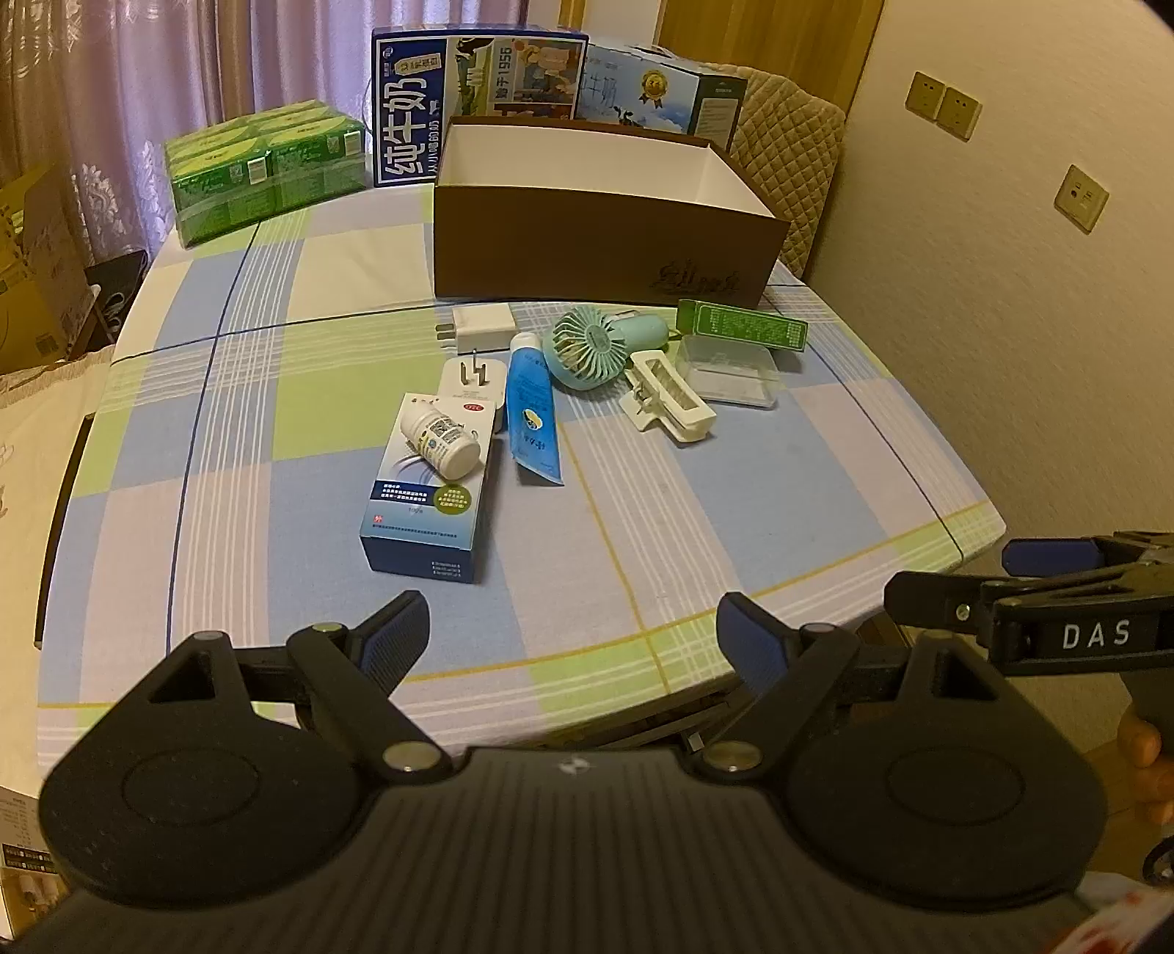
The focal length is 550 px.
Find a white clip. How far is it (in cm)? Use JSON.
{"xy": [658, 395], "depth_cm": 40.7}
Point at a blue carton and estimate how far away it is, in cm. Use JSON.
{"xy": [430, 74], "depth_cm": 54.4}
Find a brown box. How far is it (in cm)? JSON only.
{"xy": [544, 207], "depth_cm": 43.8}
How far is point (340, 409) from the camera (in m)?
0.396
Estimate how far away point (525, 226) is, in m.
0.451
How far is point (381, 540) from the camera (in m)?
0.287
